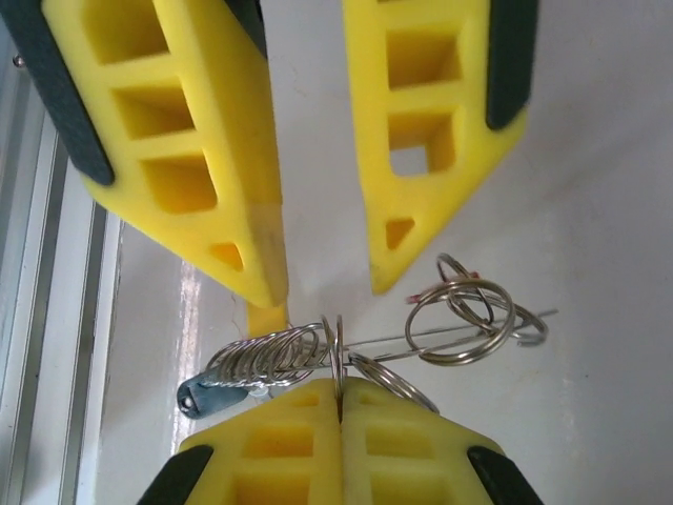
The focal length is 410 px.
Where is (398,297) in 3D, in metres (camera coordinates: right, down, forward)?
(0.037, 0.026, 0.239)

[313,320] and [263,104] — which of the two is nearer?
[263,104]

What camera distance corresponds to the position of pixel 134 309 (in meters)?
0.240

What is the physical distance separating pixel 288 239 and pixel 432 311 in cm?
9.4

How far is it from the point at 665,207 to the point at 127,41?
0.296m

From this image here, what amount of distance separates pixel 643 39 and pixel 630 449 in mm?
255

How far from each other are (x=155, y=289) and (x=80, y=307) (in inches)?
1.78

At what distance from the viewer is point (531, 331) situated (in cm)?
23.3

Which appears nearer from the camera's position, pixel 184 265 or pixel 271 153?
pixel 271 153

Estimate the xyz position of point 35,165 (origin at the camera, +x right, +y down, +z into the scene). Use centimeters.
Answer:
(-18.9, -5.5, 25.9)

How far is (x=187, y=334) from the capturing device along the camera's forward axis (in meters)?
0.236

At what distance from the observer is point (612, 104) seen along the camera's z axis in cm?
26.1

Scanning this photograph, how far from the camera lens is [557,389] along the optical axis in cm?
22.7

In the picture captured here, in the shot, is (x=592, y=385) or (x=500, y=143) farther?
(x=592, y=385)

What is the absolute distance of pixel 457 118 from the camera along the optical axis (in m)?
0.063

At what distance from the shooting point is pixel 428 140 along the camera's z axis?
75 mm

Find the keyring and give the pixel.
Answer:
(338, 352)

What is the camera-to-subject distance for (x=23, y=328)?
239 mm
